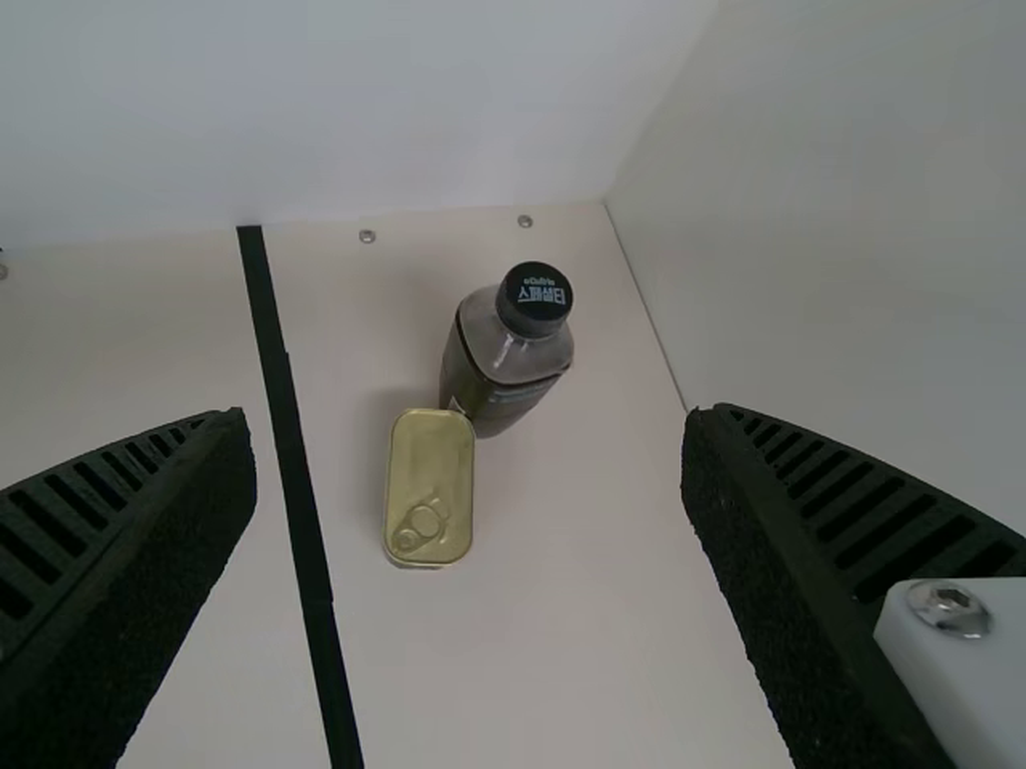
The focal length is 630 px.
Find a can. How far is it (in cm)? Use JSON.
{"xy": [428, 495], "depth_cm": 40.0}
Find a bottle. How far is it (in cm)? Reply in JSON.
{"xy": [510, 343], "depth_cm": 35.5}
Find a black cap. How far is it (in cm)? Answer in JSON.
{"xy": [536, 295], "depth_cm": 33.7}
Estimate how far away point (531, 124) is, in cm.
48.2
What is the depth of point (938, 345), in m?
0.32
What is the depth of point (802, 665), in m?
0.07
